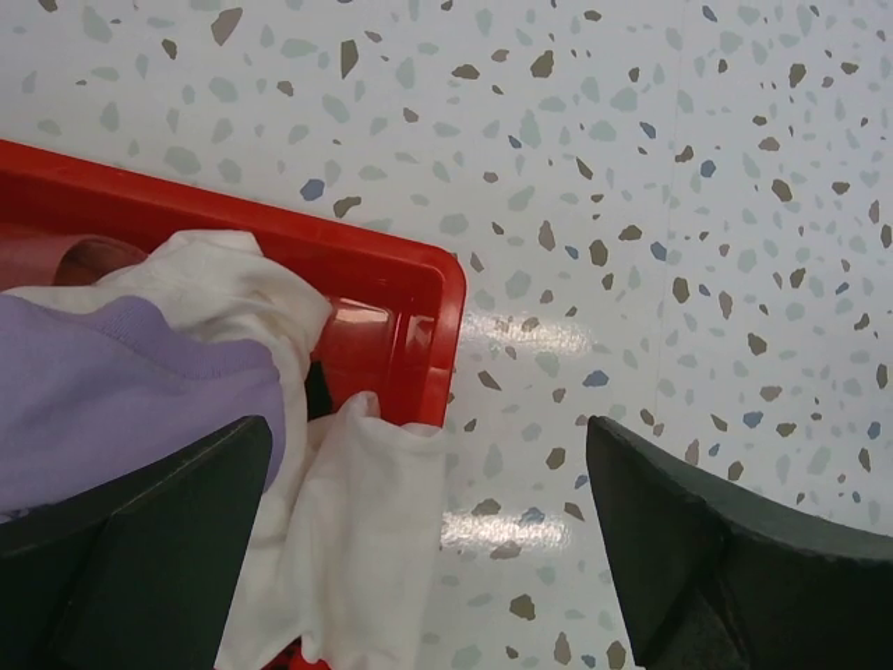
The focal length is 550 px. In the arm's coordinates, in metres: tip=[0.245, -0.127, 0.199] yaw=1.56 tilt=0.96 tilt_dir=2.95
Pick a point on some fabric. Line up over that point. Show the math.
Fabric: at (212, 282)
Spot straight below the gripper: (381, 415)
Offset right in the picture ≈ -0.074 m
Offset up in the picture ≈ 0.058 m
Picture right, in the arm's axes = (cos(yaw), sin(yaw)) = (cos(1.56), sin(1.56)) = (0.011, 1.000)
Picture up, in the arm's axes = (-sin(yaw), cos(yaw)) = (-1.000, 0.011)
Move = offset right × picture right + offset up × picture up = -0.074 × (0.011, 1.000) + 0.058 × (-1.000, 0.011) = (-0.059, -0.073) m
Target = tip + move = (0.245, -0.127) + (-0.059, -0.073) = (0.186, -0.200) m
Length of the move = √((-0.059)² + (-0.073)²) = 0.094 m
Lined up before the move (within 0.02 m)? 0.094 ≥ 0.02, so no
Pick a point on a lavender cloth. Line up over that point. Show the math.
Lavender cloth: at (106, 391)
Spot straight below the gripper: (381, 415)
Offset right in the picture ≈ -0.096 m
Offset up in the picture ≈ 0.010 m
Picture right, in the arm's axes = (cos(yaw), sin(yaw)) = (cos(1.56), sin(1.56)) = (0.011, 1.000)
Picture up, in the arm's axes = (-sin(yaw), cos(yaw)) = (-1.000, 0.011)
Move = offset right × picture right + offset up × picture up = -0.096 × (0.011, 1.000) + 0.010 × (-1.000, 0.011) = (-0.011, -0.096) m
Target = tip + move = (0.245, -0.127) + (-0.011, -0.096) = (0.234, -0.223) m
Length of the move = √((-0.011)² + (-0.096)²) = 0.097 m
Lined up before the move (within 0.02 m)? 0.097 ≥ 0.02, so no
